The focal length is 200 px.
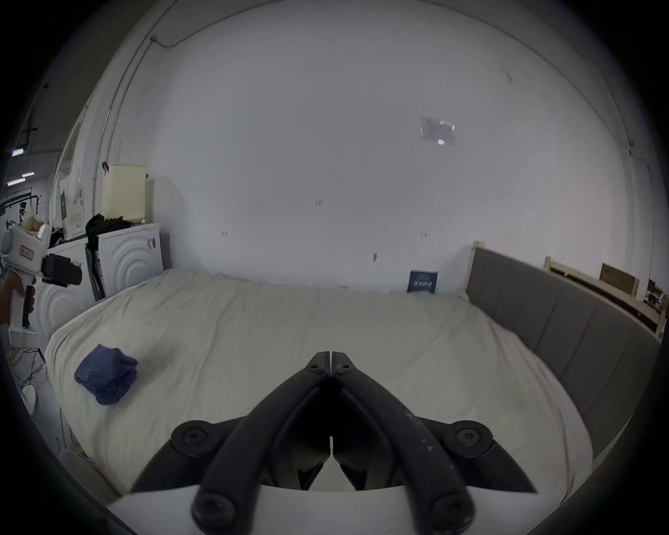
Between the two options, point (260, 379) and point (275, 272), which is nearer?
point (260, 379)

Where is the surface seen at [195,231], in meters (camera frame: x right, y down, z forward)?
(-1.020, -0.267, 1.211)

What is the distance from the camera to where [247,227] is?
1.156 meters

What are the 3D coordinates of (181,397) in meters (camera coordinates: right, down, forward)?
(-0.356, 0.302, 0.301)

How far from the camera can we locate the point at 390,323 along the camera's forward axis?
72.4cm

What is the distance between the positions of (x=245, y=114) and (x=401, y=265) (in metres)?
1.400

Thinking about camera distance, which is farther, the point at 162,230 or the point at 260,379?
the point at 162,230

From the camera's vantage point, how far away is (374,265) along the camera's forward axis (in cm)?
112.9

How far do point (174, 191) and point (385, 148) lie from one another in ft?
5.152

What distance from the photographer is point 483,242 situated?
0.941 metres

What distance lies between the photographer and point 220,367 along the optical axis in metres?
0.429

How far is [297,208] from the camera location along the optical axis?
1094 millimetres

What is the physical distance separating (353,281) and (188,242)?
1264 mm

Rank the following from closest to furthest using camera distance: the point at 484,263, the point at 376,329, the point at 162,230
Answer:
the point at 376,329
the point at 484,263
the point at 162,230

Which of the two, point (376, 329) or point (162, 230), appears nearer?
point (376, 329)

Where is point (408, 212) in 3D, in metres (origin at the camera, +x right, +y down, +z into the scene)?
(0.414, -0.311, 1.035)

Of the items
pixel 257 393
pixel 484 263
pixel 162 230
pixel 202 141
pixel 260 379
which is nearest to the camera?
pixel 257 393

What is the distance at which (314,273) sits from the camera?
1178mm

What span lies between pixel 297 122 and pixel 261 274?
979mm

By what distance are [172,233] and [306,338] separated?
1475mm

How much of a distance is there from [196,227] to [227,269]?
410mm

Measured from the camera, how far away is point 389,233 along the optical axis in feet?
3.531

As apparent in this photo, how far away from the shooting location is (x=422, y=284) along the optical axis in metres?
1.122
